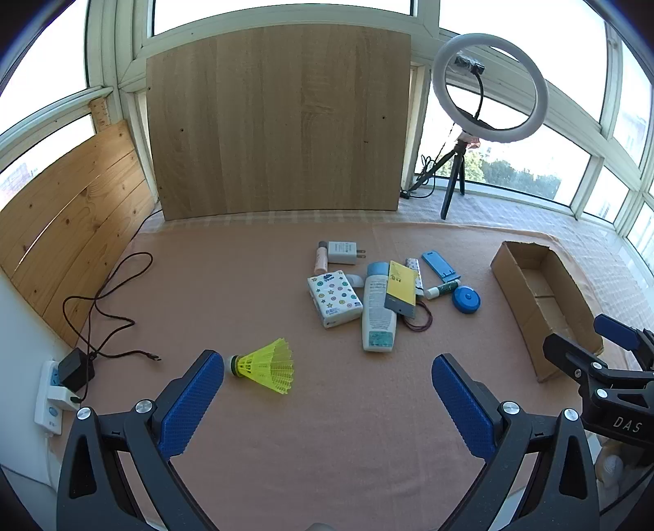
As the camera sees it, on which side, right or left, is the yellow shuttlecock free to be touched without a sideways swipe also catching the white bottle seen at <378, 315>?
left
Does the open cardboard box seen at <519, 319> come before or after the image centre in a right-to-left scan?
before
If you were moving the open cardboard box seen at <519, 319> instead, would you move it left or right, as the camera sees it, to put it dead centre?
left
